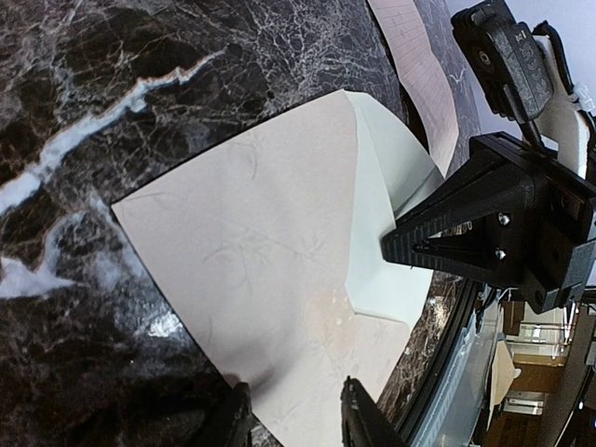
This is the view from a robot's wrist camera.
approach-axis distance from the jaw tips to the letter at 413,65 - 20 centimeters
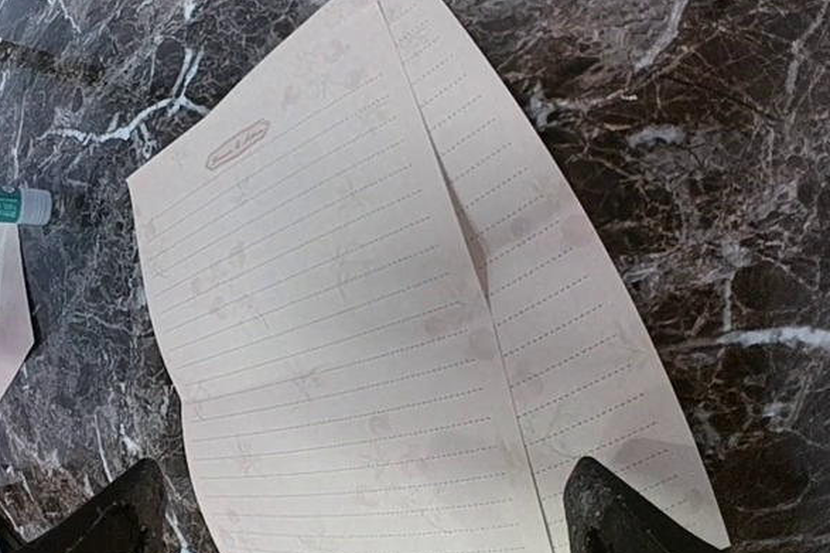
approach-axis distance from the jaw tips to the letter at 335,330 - 6 centimeters
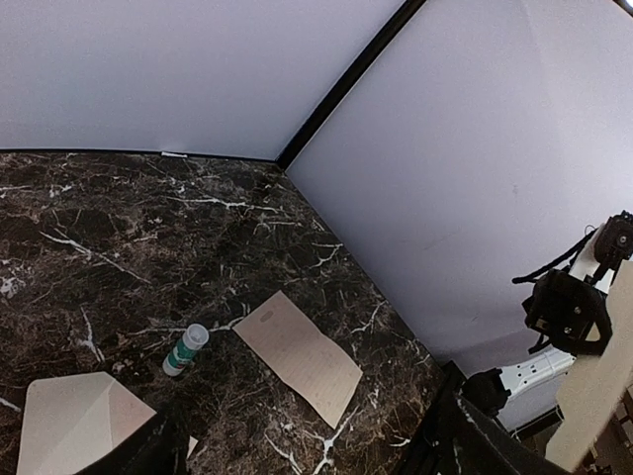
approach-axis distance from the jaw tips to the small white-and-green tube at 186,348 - 18 centimeters
